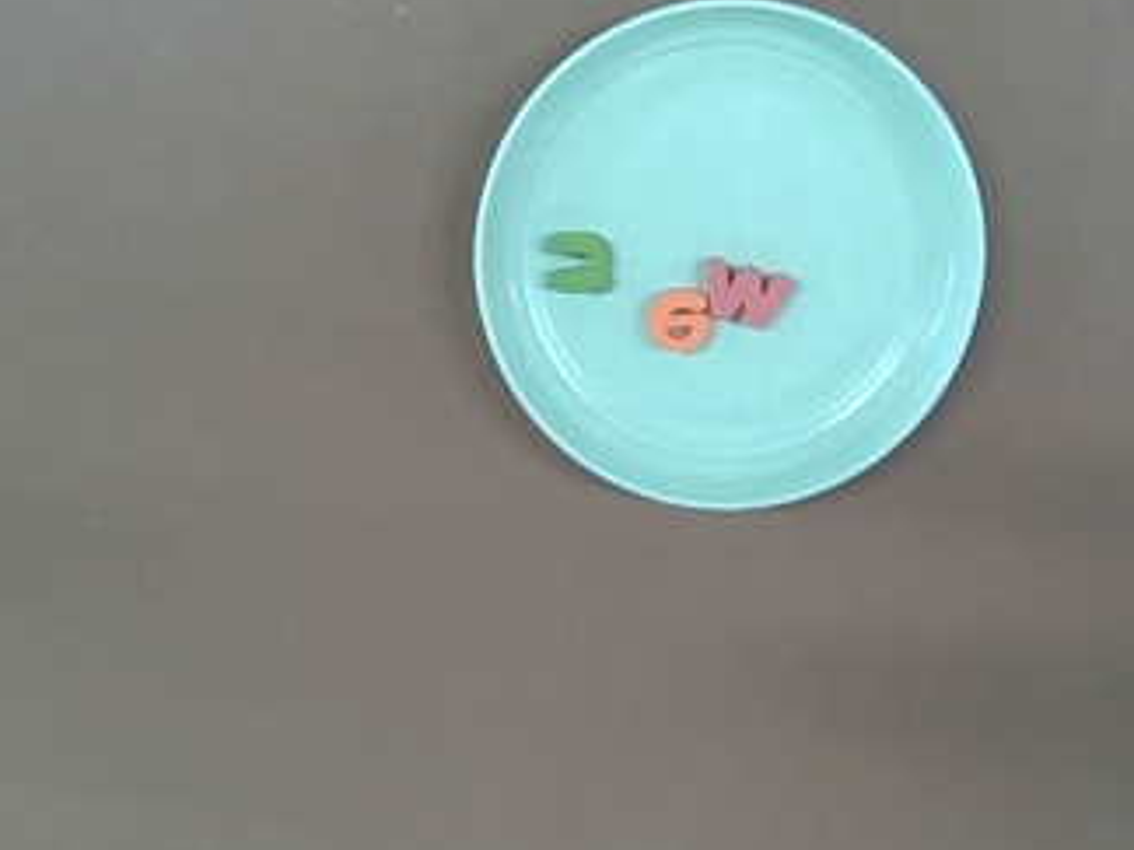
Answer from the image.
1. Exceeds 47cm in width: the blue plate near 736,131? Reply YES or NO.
NO.
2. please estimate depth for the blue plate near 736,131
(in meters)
It's 0.535m away.
